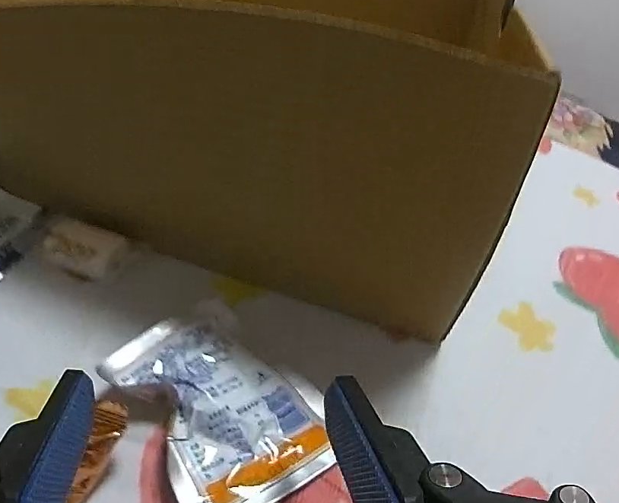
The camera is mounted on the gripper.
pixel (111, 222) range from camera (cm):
20.7
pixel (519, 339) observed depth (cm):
20.1
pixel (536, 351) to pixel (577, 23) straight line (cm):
200.7
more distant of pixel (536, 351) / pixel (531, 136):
pixel (536, 351)
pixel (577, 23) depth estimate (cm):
157.9
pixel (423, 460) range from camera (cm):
8.4
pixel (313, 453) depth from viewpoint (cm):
14.6
